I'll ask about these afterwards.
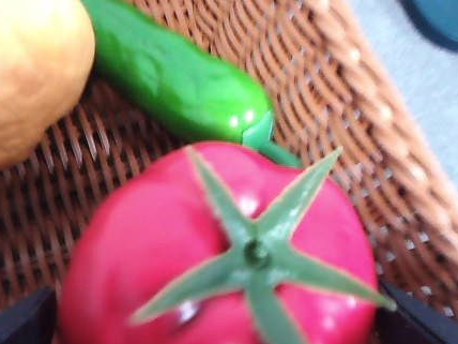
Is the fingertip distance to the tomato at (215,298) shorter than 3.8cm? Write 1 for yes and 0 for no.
1
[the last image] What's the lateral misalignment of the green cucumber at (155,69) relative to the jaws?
2.3cm to the left
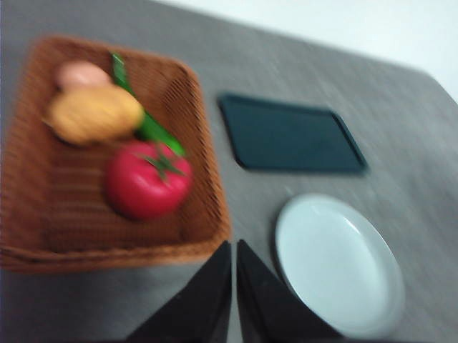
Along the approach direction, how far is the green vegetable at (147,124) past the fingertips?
Roughly 28.3cm
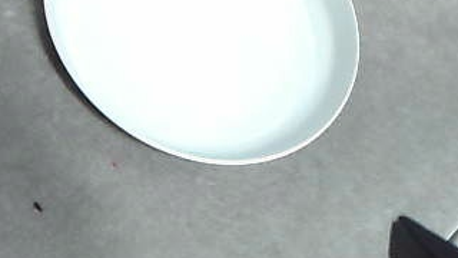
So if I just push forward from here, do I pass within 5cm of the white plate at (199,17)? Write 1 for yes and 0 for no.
1
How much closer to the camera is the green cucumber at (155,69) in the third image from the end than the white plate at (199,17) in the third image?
20.4cm
